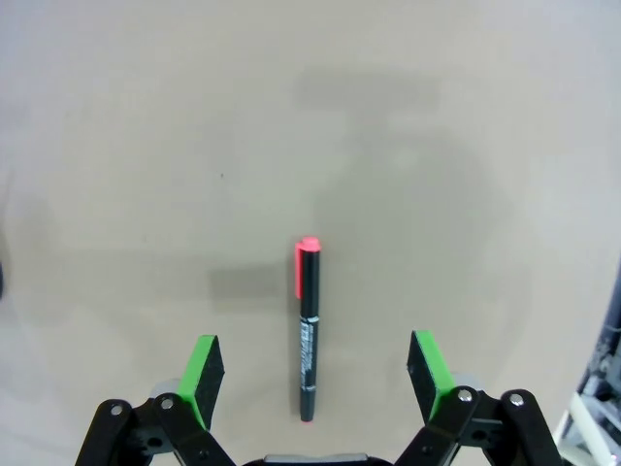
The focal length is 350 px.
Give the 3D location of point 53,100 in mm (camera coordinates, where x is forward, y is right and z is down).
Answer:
(166, -159, -88)

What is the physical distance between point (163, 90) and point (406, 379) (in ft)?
0.804

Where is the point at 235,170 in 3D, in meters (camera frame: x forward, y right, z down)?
(0.189, -0.041, -0.040)

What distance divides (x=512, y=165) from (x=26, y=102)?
12.60 inches

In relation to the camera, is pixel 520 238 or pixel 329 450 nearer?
pixel 520 238

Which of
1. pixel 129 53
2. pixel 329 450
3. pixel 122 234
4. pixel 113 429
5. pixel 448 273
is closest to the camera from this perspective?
pixel 113 429

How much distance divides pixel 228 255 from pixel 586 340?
317 mm

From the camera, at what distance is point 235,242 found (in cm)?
19.9

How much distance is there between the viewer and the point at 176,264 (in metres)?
0.201

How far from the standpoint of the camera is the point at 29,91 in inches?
6.36

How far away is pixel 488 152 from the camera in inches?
7.68

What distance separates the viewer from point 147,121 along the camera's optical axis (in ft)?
0.580

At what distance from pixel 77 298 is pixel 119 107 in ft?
0.424

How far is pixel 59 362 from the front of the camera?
215mm

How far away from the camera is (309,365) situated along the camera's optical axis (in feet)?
0.704

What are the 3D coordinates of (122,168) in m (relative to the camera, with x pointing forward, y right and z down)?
(0.183, -0.109, -0.043)

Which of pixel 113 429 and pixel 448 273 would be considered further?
pixel 448 273

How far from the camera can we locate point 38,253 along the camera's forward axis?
191mm

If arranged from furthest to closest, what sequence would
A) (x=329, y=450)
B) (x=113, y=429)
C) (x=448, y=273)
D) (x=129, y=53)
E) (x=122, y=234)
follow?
1. (x=329, y=450)
2. (x=448, y=273)
3. (x=122, y=234)
4. (x=129, y=53)
5. (x=113, y=429)

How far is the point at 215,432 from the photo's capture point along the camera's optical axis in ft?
0.783

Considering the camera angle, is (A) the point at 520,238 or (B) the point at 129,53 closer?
(B) the point at 129,53

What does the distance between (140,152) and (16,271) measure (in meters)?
0.138
